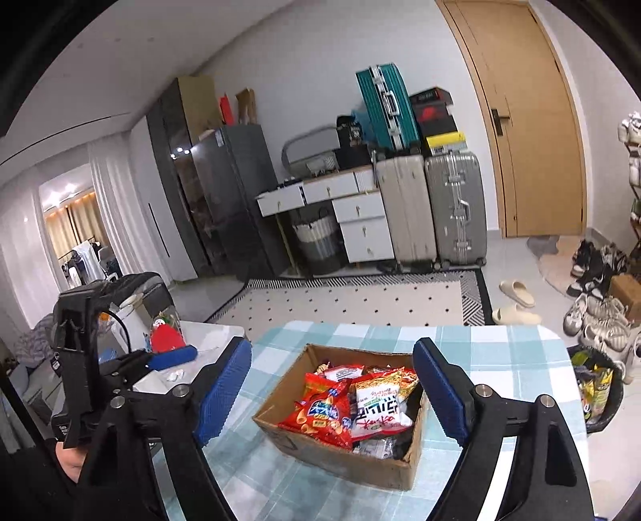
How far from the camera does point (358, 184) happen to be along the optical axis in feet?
5.39

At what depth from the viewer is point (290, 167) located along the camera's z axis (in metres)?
2.20

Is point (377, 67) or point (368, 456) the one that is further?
point (377, 67)

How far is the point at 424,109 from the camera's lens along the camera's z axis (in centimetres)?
132.9

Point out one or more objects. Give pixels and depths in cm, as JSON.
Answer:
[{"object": "red chip bag", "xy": [320, 417], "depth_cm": 25.6}, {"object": "white noodle packet", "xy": [379, 409], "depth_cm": 26.5}]

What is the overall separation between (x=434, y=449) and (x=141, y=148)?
4069mm

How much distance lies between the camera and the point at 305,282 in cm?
211.5

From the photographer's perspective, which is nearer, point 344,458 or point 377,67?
point 344,458

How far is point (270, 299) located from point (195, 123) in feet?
6.86

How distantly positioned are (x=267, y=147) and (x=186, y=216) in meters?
1.29

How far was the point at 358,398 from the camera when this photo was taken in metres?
0.29

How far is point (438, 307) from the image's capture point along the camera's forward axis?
1.33m

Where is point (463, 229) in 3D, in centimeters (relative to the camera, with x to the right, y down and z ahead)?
(89.7, -32.0, 146.5)

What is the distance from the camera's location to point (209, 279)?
2.97m

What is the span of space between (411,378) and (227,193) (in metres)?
2.26

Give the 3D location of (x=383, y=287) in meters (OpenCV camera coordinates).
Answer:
(0.369, 0.079, 1.688)

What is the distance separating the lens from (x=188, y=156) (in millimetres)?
2124

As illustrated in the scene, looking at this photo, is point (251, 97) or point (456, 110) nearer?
point (456, 110)
